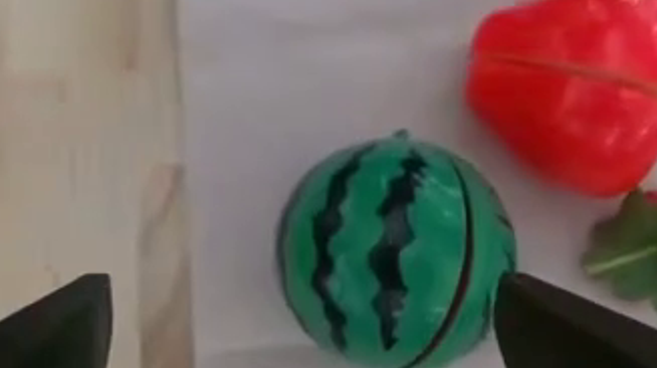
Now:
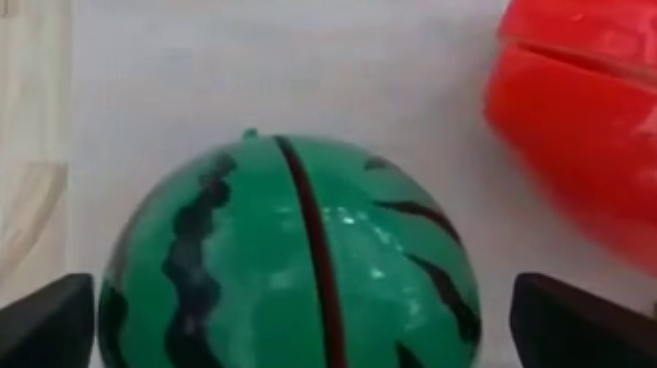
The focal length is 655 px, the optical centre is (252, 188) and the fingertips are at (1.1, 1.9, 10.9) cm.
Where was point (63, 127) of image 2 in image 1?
[180, 140]
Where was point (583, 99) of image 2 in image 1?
[528, 86]
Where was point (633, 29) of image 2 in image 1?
[553, 43]
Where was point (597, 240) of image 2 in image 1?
[546, 178]
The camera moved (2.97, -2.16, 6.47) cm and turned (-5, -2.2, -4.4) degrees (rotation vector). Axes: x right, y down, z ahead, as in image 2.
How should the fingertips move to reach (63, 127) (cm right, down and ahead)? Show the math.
Same point in image 1: (180, 140)
Lens distortion: small
Without the rotation = (180, 140) rotated by (5, 2.2, 4.4) degrees = (211, 78)
Parallax in x = 211 - 63 = 148 px
Pixels from centre = 211 - 252 = -41 px
Depth = (focal length · move right - pixels from centre · move ahead) / parallax = (655 · 2.97 - (-41) · 6.47) / 148 = (1945.35 - (-265.27)) / 148 = 2210.62 / 148 = 14.9 cm
Right of the camera = (x - centre x) · depth / focal length = (63 - 252) · 14.9 / 655 = -4.3 cm
Down from the camera = (y - centre y) · depth / focal length = (127 - 188) · 14.9 / 655 = -1.4 cm
Offset = (right, down, depth) - fingertips = (-4.3, -1.4, 14.9) - (1.1, 1.9, 10.9) = (-5.4, -3.3, 4.0) cm
Would the fingertips close on that exact spot? no
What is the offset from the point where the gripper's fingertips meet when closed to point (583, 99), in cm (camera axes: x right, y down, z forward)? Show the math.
Same point in image 1: (528, 86)
Lens distortion: small
Without the rotation = (528, 86) rotated by (5, 2.2, 4.4) degrees = (572, 48)
Parallax in y = 48 - 99 = -51 px
Pixels from centre = 48 - 188 = -140 px
Depth = (focal length · move down - pixels from centre · move ahead) / parallax = (655 · (-2.16) - (-140) · 6.47) / (-51) = (-1414.8 - (-905.8)) / (-51) = -509 / (-51) = 10.0 cm
Right of the camera = (x - centre x) · depth / focal length = (583 - 252) · 10.0 / 655 = 5.1 cm
Down from the camera = (y - centre y) · depth / focal length = (99 - 188) · 10.0 / 655 = -1.4 cm
Offset = (right, down, depth) - fingertips = (5.1, -1.4, 10.0) - (1.1, 1.9, 10.9) = (4.0, -3.3, -0.9) cm
Would the fingertips close on that exact spot? no
